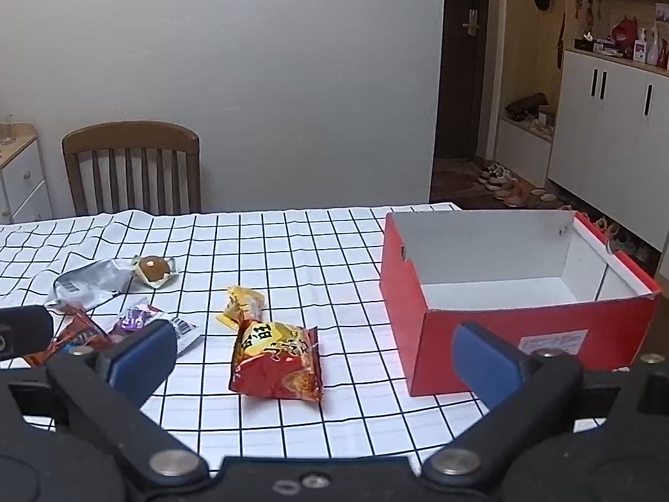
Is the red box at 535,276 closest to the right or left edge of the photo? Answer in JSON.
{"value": "right"}

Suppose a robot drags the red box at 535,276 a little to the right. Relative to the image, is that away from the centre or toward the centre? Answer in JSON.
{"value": "away from the centre"}

